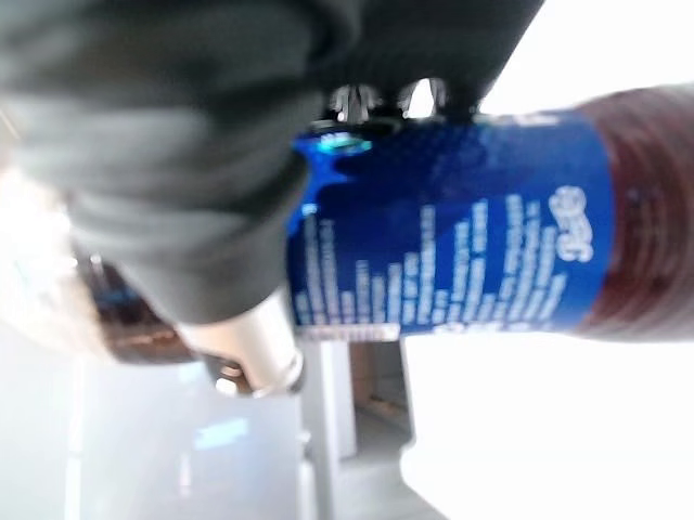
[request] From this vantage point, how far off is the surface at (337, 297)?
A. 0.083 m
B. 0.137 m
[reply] A. 0.083 m
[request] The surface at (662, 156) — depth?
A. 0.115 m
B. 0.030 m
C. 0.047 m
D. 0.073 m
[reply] D. 0.073 m
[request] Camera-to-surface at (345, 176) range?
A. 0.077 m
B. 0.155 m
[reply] A. 0.077 m
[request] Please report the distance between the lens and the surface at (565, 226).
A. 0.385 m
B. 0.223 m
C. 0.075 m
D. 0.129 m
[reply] C. 0.075 m
